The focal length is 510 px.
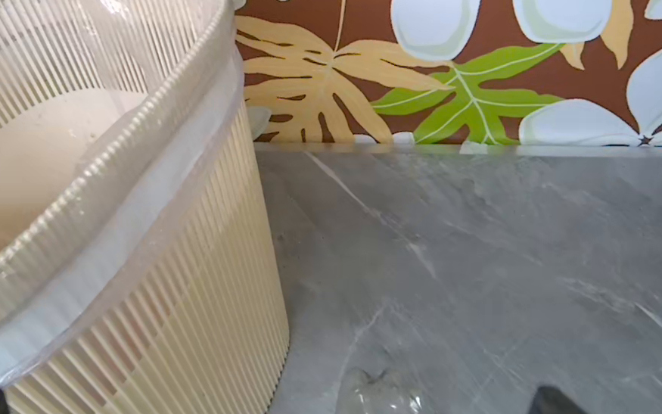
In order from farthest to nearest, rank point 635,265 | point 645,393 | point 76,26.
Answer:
point 635,265
point 645,393
point 76,26

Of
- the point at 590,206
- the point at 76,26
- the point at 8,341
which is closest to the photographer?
the point at 8,341

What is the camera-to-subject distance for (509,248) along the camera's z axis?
489 millimetres

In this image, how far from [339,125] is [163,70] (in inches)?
11.52

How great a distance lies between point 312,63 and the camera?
1.787ft

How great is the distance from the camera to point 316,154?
0.59m

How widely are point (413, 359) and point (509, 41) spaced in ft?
0.94

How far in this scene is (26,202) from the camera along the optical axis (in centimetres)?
36.5

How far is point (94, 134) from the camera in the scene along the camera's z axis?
1.262ft

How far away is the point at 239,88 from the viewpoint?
0.25 metres

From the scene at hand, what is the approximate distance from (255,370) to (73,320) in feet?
0.69

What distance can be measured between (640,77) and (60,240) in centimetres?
52.7

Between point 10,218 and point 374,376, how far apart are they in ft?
0.99

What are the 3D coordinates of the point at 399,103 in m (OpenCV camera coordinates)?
(0.073, -0.109, 0.568)

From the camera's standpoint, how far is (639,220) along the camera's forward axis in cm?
49.3

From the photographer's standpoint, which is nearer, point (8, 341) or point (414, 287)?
point (8, 341)

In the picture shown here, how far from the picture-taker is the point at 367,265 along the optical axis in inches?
19.40

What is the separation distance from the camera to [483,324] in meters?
0.45

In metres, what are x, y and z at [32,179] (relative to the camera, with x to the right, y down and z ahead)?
(-0.229, -0.019, 0.366)

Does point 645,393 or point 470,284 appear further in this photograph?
point 470,284

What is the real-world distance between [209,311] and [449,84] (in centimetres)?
36.5

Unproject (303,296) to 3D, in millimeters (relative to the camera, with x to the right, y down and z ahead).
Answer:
(-28, 73, 478)

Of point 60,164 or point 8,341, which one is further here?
point 60,164
